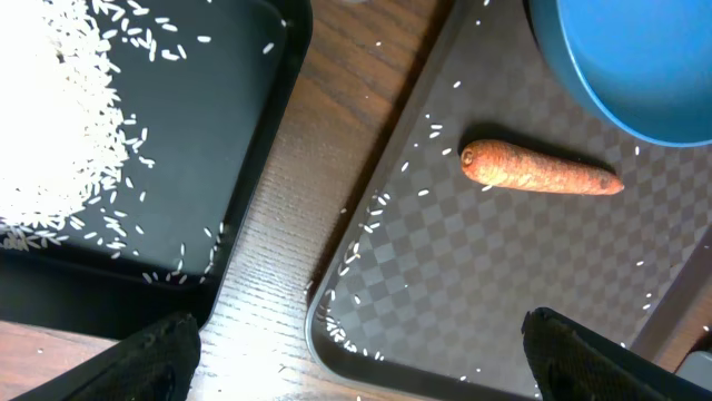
open gripper how much for the orange-brown stick at (543, 170) (cm)? Tell me briefly.
2.3 cm wide.
Which object lies further away from the lens, the black tray at (240, 133) or the dark blue plate at (634, 56)? Answer in a sentence.
The dark blue plate is further away.
How distant is the serving tray at (502, 277) from the dark blue plate at (634, 56) (cm)? Answer in a sentence.
The distance is about 16.8 cm.
Depth comparison between the serving tray at (502, 277) and the orange-brown stick at (543, 170): which is farther? Answer in a sentence.
The serving tray is further away.
